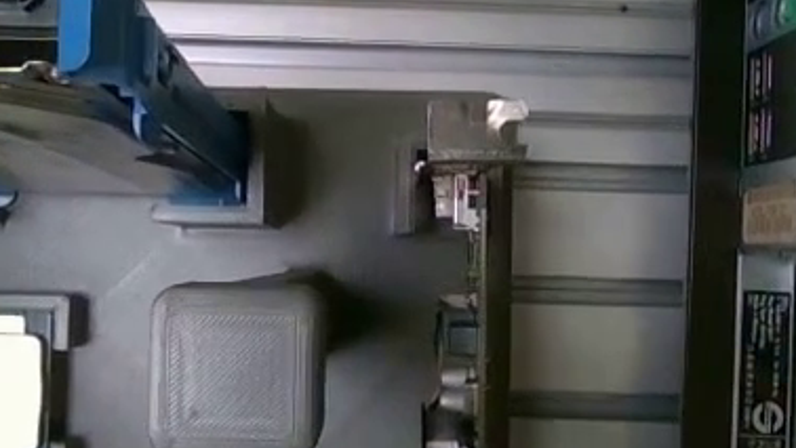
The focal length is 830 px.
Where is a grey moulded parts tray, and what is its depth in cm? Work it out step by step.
Position in the image: (239, 345)
Edges: (152, 364), (323, 370)
Size in the image = sqrt((323 - 152)^2 + (370 - 364)^2) = 171 px
Real size: about 2.8 cm
Distance = focal length * real size / size in the image = 830 * 2.8 / 171 = 13.6 cm
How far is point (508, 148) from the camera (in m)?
0.162
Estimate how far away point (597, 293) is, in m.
0.282
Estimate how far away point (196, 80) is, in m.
0.182
